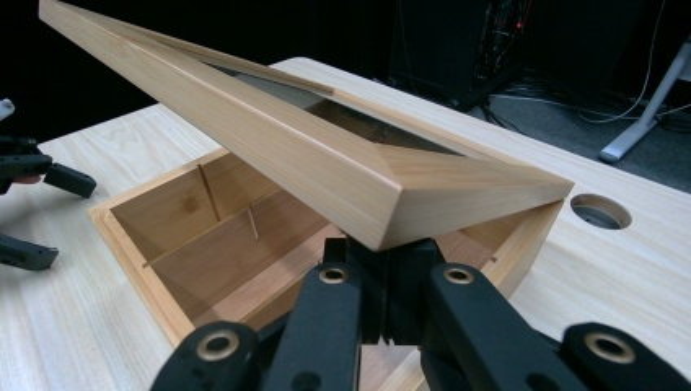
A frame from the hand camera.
### Between the surface at <488, 276> and the raised lid seen at <269, 123>, how far is it in centimeters? Just the number. If it isn't there, say "none".
15.3

### Please report the distance between the lens and the surface at <582, 297>. Report lengths in centimeters. Just the number.
26.4

